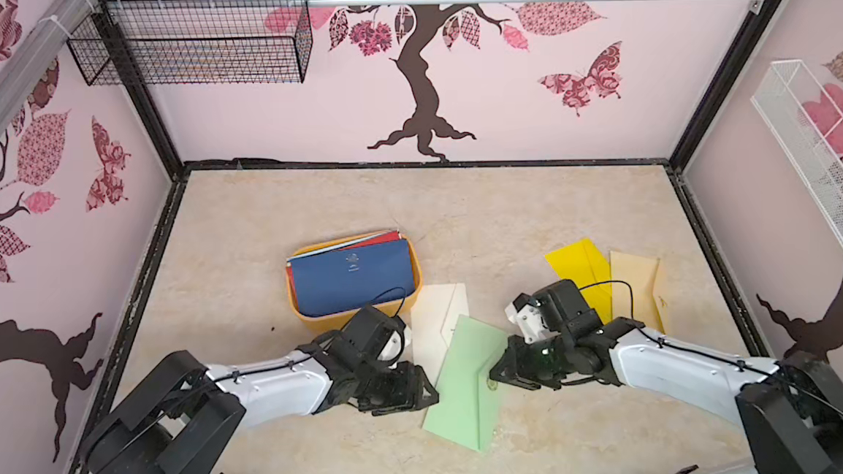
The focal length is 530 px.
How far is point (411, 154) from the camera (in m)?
1.267
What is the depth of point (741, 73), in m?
1.053
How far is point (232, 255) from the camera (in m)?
1.074
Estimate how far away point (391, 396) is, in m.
0.779
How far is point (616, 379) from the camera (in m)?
0.647
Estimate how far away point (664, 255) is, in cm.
107.6
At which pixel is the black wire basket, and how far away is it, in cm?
(111, 47), 100.0 cm
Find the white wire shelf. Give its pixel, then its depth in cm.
(841, 186), 82.3 cm
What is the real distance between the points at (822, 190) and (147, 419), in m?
0.981
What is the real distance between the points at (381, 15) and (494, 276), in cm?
55.0
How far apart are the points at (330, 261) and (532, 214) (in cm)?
45.8
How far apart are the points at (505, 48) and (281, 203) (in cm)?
58.0
